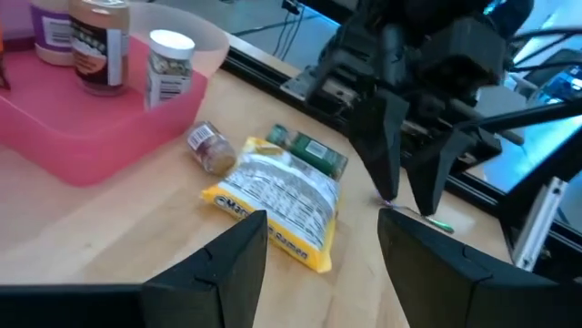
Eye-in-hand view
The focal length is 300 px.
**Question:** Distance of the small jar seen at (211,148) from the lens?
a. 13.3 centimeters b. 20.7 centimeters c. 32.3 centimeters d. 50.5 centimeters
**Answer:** c. 32.3 centimeters

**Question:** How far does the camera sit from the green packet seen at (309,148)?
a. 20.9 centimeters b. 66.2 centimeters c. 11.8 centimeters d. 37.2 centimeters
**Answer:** d. 37.2 centimeters

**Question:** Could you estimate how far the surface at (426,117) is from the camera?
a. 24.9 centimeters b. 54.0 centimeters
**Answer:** a. 24.9 centimeters

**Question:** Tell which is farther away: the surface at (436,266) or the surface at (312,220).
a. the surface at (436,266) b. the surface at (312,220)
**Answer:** b. the surface at (312,220)

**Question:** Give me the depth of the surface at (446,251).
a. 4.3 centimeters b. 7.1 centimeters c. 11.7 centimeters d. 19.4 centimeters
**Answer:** b. 7.1 centimeters

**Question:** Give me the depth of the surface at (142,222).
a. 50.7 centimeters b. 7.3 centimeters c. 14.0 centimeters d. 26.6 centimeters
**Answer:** d. 26.6 centimeters

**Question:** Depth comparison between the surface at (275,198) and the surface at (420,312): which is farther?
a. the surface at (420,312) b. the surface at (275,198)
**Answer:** b. the surface at (275,198)

